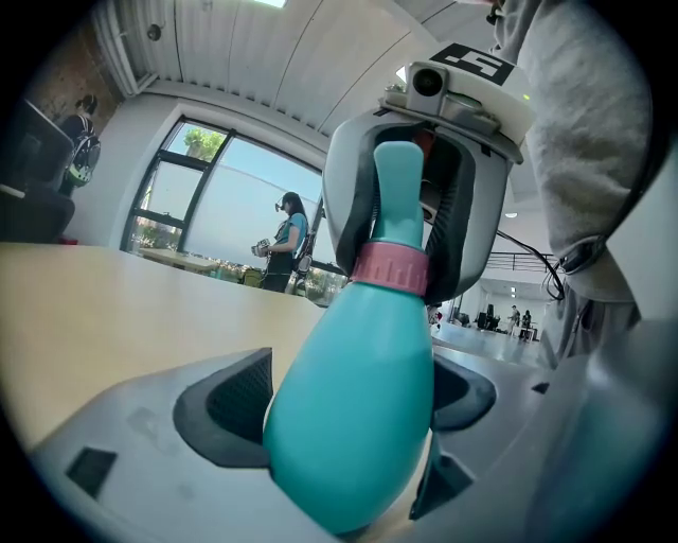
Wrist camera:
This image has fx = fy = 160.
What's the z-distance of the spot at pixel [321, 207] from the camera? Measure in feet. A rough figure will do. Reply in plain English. Estimated at 8 feet.
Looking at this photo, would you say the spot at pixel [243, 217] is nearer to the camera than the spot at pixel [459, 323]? yes
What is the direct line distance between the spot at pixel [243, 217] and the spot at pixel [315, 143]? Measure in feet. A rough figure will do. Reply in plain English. Estimated: 5 feet.
